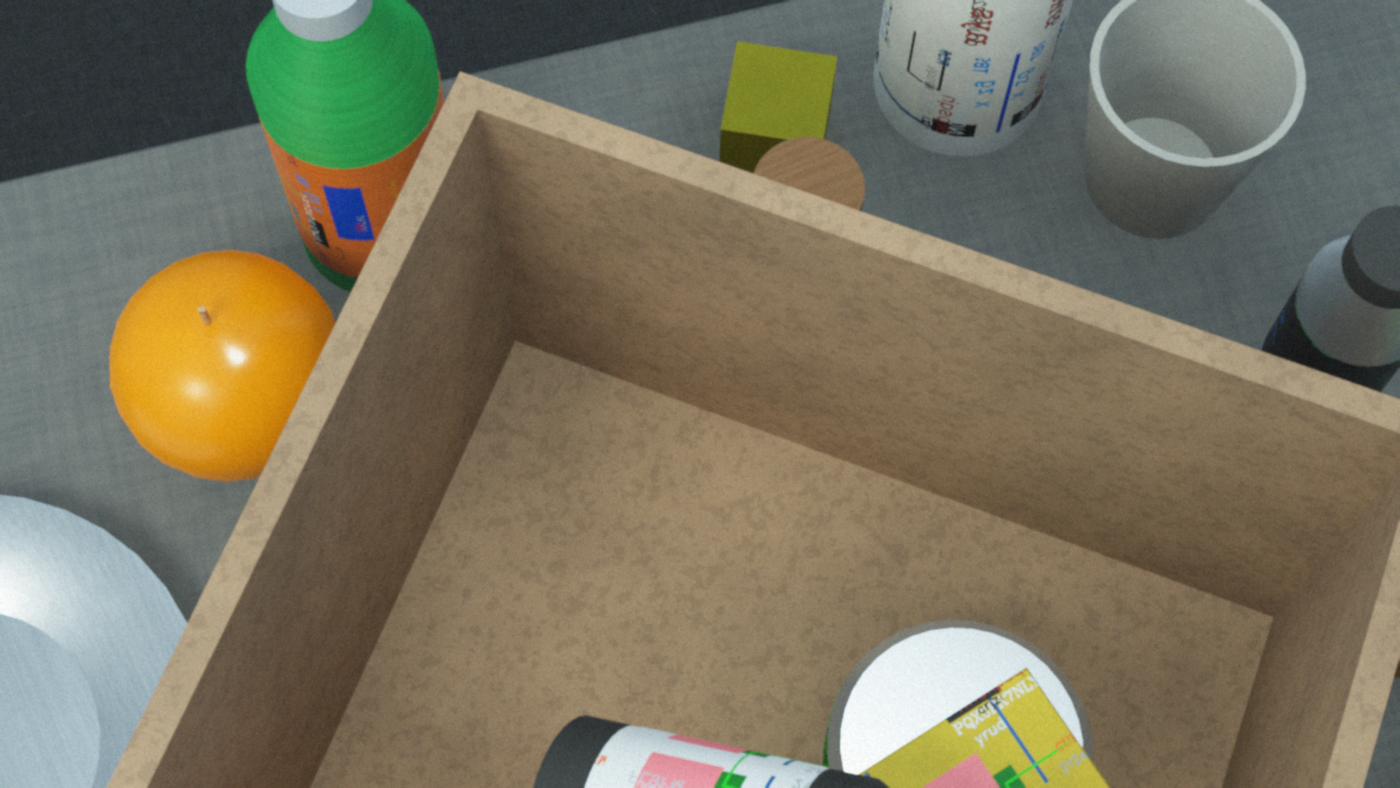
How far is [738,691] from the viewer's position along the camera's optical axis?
0.763 m

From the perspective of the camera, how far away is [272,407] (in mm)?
740

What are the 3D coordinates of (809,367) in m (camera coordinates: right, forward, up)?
(0.035, 0.733, 0.009)

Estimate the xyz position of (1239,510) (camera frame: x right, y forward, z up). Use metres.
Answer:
(0.168, 0.706, -0.036)

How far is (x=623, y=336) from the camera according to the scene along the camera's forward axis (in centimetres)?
76.9

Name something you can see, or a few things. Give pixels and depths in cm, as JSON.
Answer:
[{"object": "cup", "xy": [1185, 107], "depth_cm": 83.7}]

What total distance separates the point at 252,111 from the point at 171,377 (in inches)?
44.31

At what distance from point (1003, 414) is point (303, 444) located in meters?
0.223

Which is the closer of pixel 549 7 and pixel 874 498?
pixel 874 498

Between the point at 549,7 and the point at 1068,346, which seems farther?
the point at 549,7

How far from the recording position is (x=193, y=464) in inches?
29.55

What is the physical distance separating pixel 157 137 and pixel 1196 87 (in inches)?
45.86

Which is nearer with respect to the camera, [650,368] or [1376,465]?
[1376,465]

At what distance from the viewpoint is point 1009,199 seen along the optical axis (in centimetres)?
83.7

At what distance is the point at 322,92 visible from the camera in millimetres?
702

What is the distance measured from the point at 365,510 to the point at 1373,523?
0.977ft

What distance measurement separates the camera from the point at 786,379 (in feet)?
2.457

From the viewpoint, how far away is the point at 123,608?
0.762m
